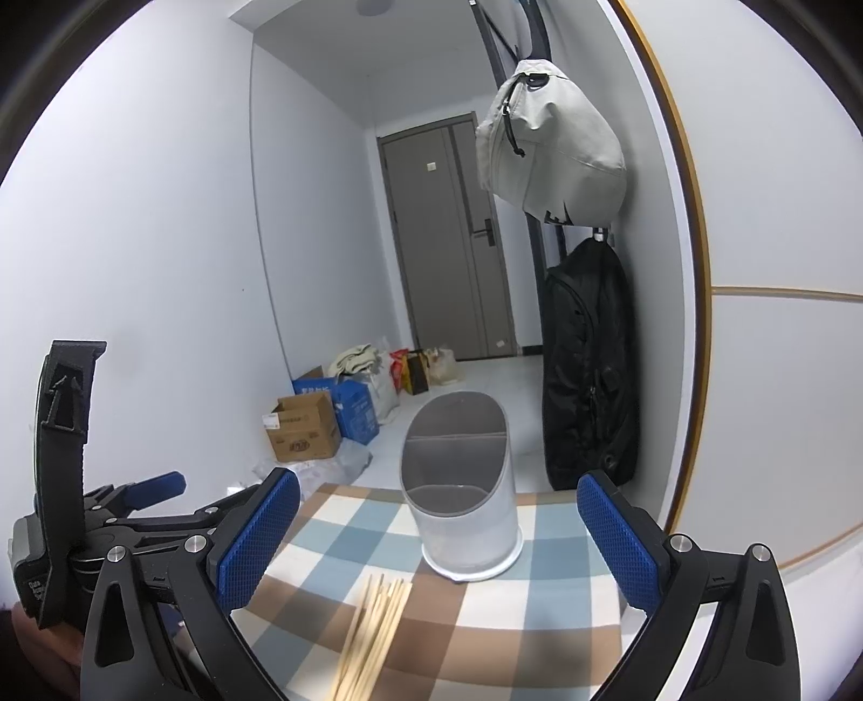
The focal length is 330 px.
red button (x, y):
Not in view
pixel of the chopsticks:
372,631
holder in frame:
Yes
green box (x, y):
Not in view
